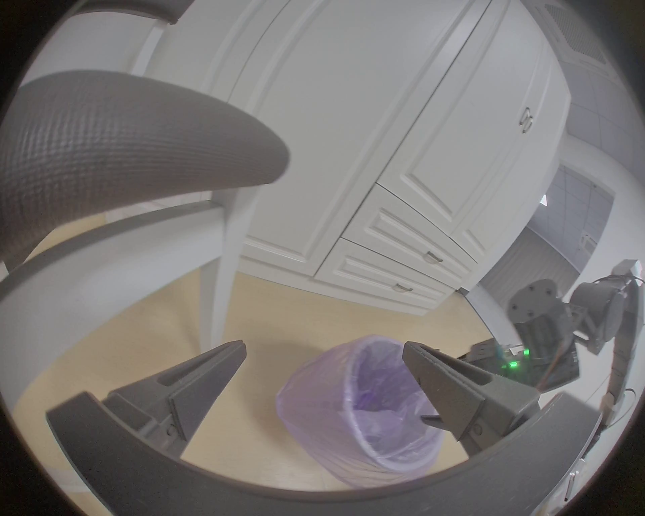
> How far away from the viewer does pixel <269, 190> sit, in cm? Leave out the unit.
41
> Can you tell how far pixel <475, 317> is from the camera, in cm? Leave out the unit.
156
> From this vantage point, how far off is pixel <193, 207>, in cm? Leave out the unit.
9
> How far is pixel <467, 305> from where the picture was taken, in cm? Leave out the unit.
171
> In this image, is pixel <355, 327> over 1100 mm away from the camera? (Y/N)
N.
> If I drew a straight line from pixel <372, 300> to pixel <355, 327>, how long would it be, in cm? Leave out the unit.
18
